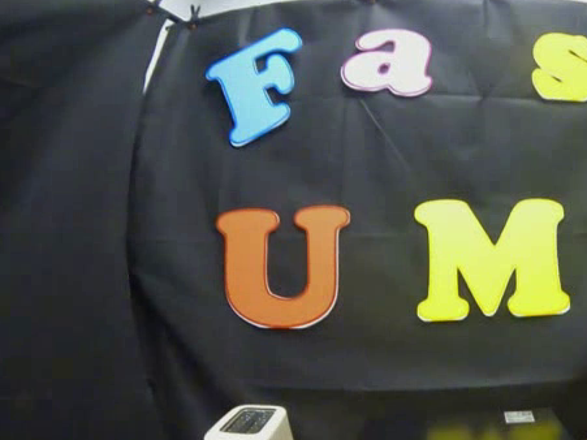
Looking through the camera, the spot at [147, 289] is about 0.941 m away.
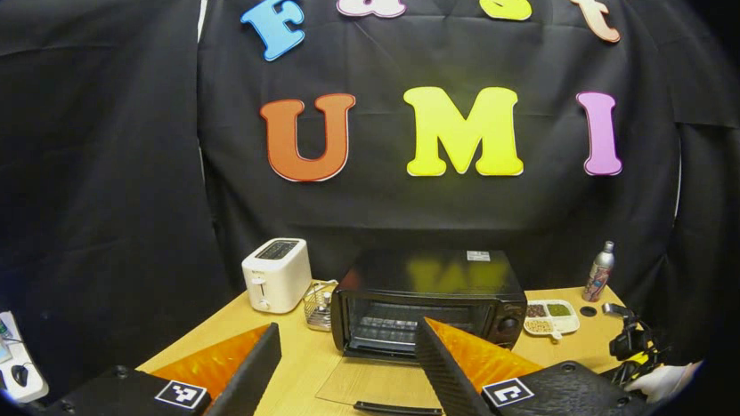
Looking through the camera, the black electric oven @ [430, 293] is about 0.405 m away.
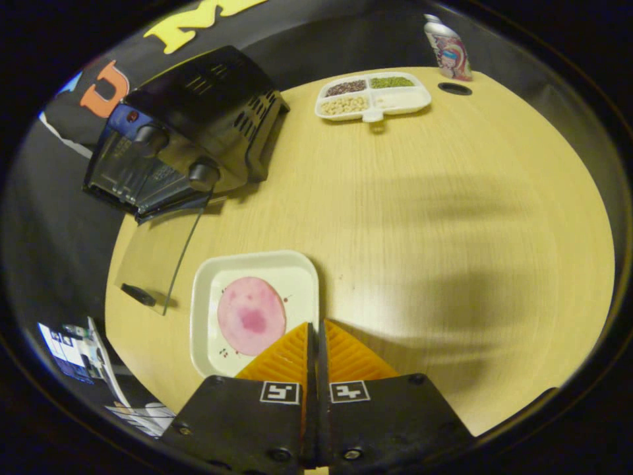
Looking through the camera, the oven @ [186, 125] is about 0.133 m away.
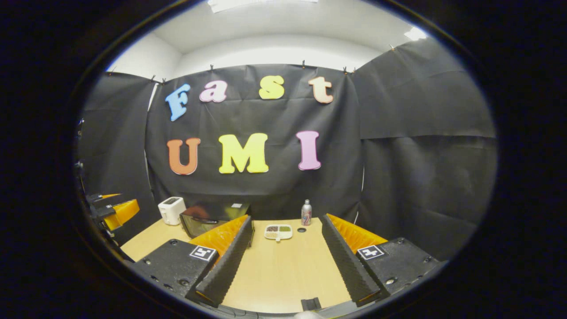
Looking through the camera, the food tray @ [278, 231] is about 0.734 m away.
